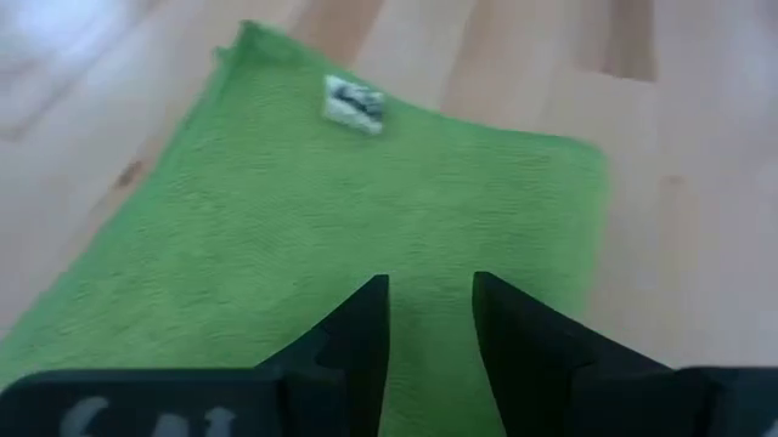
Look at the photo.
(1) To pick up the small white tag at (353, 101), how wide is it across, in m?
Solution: 0.024 metres
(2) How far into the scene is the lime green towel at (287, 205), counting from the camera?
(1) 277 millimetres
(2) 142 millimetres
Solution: 2
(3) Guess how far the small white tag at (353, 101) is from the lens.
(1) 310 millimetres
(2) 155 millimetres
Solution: 2
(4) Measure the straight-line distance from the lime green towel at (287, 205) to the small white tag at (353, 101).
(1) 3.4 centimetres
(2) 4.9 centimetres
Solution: 2
